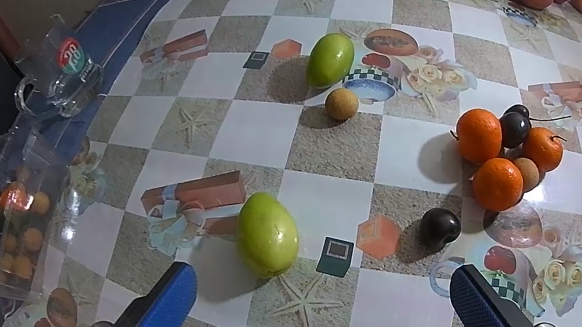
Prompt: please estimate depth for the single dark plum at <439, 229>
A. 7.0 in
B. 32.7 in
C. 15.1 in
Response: A

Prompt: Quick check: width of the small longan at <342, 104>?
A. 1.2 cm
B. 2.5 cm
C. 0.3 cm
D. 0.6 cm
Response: B

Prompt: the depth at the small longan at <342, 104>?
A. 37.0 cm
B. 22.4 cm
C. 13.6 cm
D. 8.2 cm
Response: B

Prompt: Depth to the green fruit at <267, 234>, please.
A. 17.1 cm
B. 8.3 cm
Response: A

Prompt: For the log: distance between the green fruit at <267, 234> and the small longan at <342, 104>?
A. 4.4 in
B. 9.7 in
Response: A

